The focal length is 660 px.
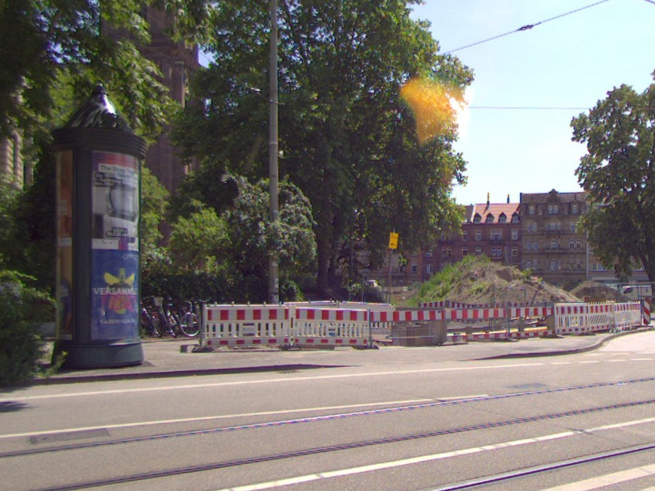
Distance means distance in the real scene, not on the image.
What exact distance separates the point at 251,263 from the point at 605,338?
1256 centimetres

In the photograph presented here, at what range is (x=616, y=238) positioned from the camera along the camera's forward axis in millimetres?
55255

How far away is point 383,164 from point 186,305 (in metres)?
15.5

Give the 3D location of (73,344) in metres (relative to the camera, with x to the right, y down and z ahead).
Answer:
(-4.63, 1.78, 12.98)

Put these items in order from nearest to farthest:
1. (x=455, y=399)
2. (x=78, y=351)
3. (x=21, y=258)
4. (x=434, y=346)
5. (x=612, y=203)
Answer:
(x=455, y=399)
(x=78, y=351)
(x=434, y=346)
(x=21, y=258)
(x=612, y=203)

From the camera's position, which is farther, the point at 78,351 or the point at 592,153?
the point at 592,153

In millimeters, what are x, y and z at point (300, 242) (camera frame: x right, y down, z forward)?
(-913, -107, 24204)

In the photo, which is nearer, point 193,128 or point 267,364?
point 267,364

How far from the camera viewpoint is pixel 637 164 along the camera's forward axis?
6225 centimetres

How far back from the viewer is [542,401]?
26.3 feet

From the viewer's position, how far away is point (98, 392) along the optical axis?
10.0 meters

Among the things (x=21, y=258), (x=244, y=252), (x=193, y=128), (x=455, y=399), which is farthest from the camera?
(x=193, y=128)

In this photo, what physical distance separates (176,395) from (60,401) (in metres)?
1.41

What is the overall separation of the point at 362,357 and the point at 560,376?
5330 millimetres

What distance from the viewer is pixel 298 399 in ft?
28.6

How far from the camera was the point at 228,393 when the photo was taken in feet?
31.8

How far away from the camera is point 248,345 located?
1888 centimetres

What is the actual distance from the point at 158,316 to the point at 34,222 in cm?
455

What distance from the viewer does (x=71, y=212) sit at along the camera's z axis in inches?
517

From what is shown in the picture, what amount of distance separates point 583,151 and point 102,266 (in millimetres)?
57087

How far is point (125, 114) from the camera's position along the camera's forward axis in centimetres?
1253

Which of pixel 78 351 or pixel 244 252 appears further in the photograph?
pixel 244 252

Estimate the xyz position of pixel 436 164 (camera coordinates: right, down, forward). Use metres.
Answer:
(5.44, -3.87, 32.66)
